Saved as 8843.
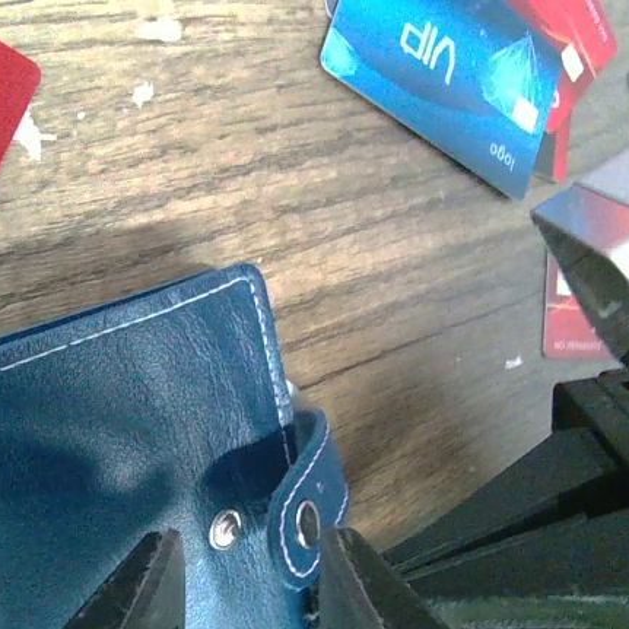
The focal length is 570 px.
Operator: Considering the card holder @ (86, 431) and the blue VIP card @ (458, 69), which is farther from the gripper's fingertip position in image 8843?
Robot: blue VIP card
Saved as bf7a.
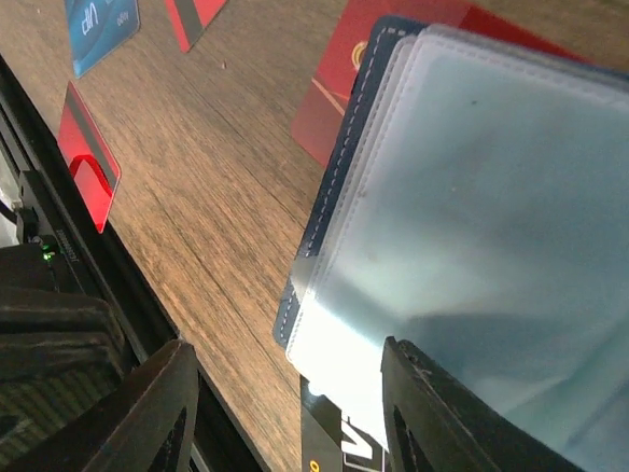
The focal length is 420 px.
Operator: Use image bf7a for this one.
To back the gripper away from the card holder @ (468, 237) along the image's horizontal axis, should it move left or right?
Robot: left
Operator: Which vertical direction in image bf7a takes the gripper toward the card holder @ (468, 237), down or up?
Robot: up
